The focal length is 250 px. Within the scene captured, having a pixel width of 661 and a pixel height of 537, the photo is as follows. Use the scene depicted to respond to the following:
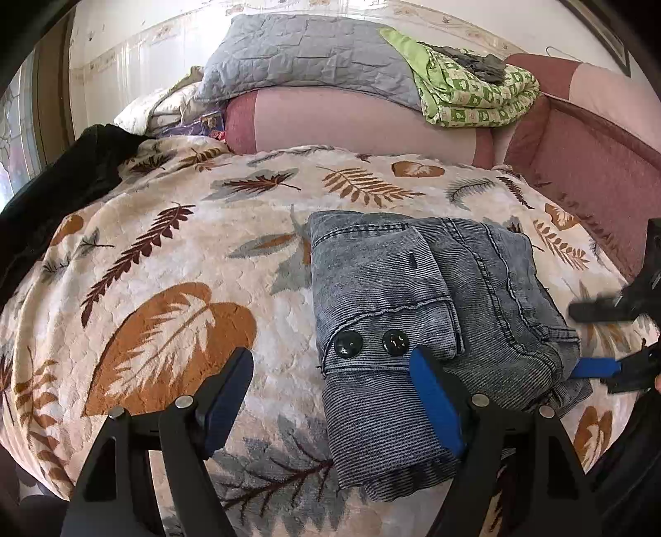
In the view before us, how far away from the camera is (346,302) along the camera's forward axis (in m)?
0.14

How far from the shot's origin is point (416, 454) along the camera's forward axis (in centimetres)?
8.4

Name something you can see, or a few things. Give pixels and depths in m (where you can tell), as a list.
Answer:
- pink padded bed rail (599, 165)
- grey quilted pillow (302, 58)
- pink bolster (351, 124): 0.562 m
- black garment (62, 182)
- grey denim pants (417, 314): 0.133 m
- green patterned quilt (471, 95): 0.419 m

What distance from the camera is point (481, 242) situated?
18.9cm

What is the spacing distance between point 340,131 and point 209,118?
1.176ft

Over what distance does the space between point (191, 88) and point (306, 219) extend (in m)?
0.64

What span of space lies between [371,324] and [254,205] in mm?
258

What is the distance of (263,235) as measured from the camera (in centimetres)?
26.6

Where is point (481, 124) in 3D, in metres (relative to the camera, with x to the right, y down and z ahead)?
(0.423, -0.444, 0.511)

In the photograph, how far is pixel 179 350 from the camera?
6.04 inches

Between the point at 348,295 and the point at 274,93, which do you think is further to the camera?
the point at 274,93

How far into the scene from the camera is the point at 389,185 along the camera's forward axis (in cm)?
39.2

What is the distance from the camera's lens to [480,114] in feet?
1.58

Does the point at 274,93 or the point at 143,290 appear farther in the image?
the point at 274,93

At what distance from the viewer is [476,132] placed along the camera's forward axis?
56.3 cm

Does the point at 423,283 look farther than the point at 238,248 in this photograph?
No

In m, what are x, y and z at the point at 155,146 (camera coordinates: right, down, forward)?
(-0.482, -0.382, 0.505)

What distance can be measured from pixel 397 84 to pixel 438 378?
691 millimetres
